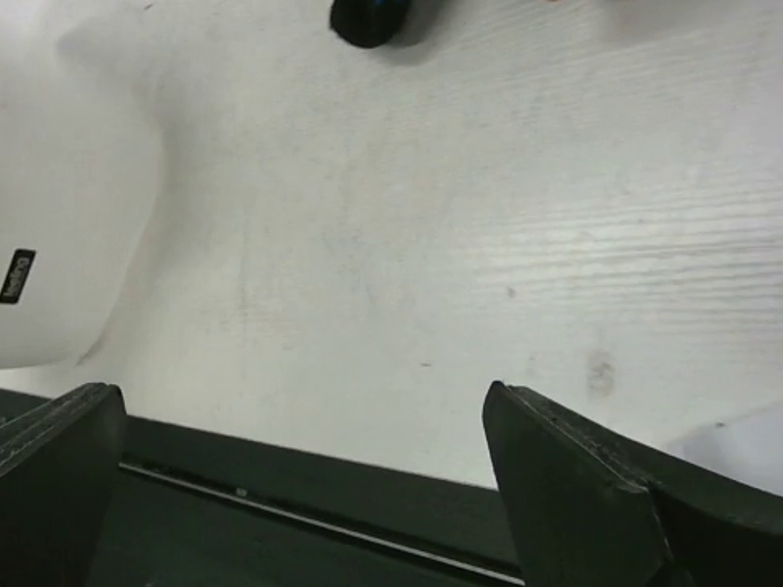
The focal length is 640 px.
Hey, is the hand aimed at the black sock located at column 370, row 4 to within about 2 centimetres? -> No
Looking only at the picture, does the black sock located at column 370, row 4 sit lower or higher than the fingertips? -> Higher
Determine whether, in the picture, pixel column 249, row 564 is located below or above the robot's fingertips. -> Below
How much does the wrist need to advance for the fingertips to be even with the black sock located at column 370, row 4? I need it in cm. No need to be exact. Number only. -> 25
